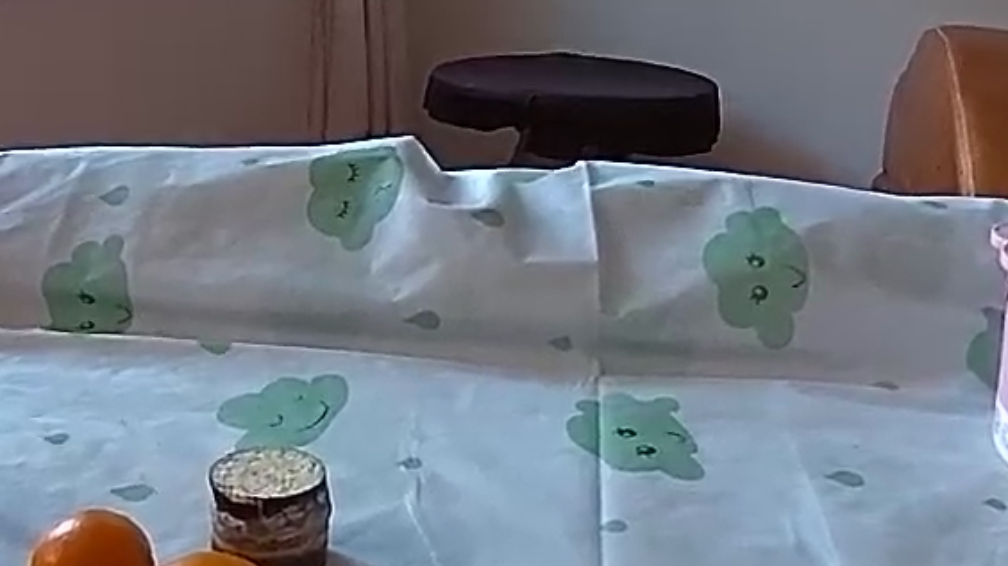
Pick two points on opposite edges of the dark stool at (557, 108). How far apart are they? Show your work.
Real size ≈ 57.5 cm
Edge pixels: (426, 108), (719, 108)
Size in pixels = 719 − 426 = 293 px
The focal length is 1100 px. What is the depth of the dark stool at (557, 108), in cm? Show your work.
Distance from the camera = focal length × real size ÷ size in pixels = 1100 × 57.5 ÷ 293 = 215.9 cm
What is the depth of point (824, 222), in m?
0.44
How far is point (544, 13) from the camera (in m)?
2.44
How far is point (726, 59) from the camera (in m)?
2.34
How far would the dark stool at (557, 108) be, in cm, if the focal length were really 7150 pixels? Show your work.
Distance from the camera = focal length × real size ÷ size in pixels = 7150 × 57.5 ÷ 293 = 1403.2 cm
